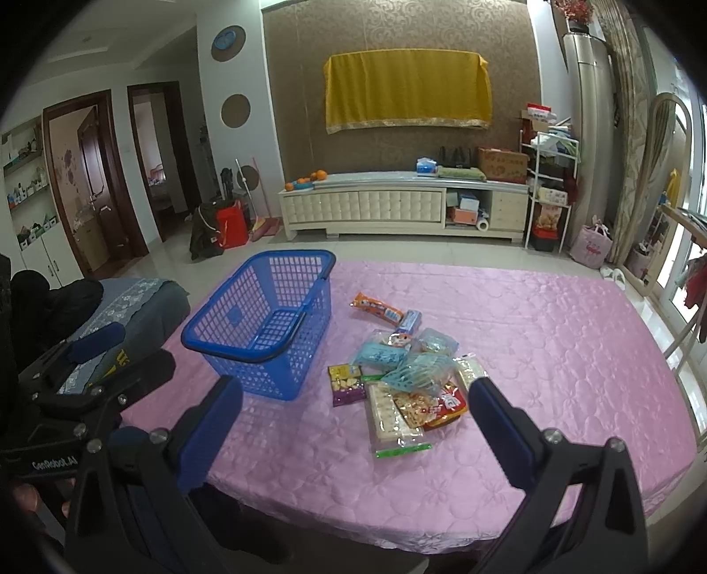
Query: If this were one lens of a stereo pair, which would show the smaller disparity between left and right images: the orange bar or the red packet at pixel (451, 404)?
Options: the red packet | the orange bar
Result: the orange bar
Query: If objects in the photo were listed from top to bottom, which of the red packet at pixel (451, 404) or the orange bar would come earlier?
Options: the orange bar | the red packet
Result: the orange bar
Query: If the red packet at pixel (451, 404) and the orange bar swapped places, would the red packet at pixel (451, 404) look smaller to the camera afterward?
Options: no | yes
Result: yes
